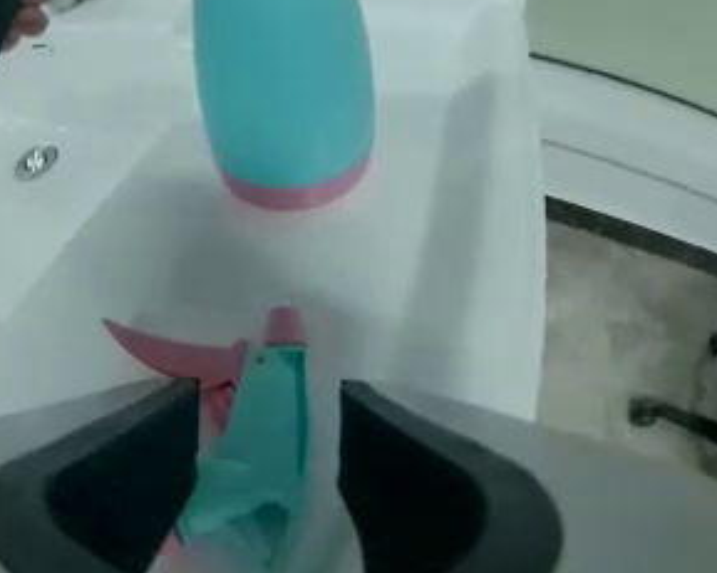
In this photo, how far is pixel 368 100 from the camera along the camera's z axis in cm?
16.5

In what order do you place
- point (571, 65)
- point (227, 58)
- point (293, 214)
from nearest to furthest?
1. point (227, 58)
2. point (293, 214)
3. point (571, 65)

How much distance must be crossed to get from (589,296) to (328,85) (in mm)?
1185

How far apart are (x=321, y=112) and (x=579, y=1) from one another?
1022mm

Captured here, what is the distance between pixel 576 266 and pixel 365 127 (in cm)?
115.1

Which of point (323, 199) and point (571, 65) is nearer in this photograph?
point (323, 199)

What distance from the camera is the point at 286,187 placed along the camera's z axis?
0.559ft

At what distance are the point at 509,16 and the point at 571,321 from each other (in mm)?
997

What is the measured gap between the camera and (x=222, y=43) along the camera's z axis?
12.1cm

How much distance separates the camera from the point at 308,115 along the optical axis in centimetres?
14.6

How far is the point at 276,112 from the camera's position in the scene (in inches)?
5.58

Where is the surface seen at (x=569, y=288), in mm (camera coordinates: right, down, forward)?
(612, 25, 1089)

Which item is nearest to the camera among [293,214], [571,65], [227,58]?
[227,58]

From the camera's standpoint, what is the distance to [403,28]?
0.268m

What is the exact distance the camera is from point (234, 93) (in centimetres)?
13.6

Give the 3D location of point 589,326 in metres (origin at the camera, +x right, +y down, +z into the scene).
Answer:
(0.658, 0.131, 1.064)

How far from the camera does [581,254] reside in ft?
3.736

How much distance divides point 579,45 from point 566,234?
547mm

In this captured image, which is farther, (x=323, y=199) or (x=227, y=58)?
(x=323, y=199)

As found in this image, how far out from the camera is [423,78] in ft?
0.771

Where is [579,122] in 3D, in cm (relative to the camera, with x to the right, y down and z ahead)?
(57.1, -37.4, 85.8)

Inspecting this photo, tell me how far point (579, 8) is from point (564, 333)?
0.837m
